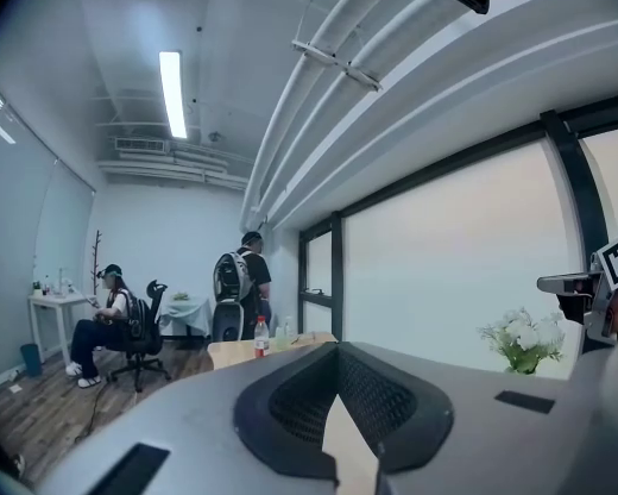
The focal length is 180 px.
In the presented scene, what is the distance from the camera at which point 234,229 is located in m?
3.147

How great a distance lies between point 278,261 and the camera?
2.511m

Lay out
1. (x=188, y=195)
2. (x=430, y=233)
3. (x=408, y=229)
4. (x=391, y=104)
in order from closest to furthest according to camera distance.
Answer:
1. (x=391, y=104)
2. (x=430, y=233)
3. (x=408, y=229)
4. (x=188, y=195)

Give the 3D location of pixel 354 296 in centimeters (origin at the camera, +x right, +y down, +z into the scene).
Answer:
(39.1, 42.9, 148.4)

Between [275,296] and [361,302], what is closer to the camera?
[361,302]

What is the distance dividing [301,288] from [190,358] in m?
1.789

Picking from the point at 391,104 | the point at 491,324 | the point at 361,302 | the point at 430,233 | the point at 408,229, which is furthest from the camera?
the point at 361,302

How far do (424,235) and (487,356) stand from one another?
0.750 meters

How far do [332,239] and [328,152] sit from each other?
2.632ft

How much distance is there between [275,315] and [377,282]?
1.692 meters

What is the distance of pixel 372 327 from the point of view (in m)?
1.257

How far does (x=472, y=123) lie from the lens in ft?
1.644

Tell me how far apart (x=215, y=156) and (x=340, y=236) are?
2.600m

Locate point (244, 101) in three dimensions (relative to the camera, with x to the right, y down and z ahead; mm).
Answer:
(-861, -1833, 1911)

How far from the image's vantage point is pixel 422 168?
910 mm

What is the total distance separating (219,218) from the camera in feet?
10.020

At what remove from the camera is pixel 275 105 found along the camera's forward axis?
1968mm

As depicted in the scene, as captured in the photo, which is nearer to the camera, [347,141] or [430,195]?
[430,195]

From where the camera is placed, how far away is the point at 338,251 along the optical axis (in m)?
1.673

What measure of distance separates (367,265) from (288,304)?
1348mm

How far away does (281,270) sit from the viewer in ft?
7.801

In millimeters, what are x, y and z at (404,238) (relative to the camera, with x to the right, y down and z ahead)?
(626, -63, 1080)

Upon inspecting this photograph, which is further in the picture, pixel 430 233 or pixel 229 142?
pixel 229 142
